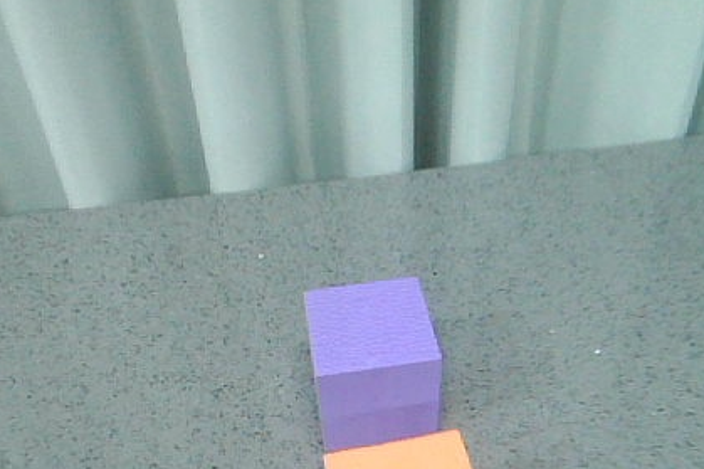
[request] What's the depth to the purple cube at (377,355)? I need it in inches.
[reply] The camera is 15.3 inches from the purple cube at (377,355).
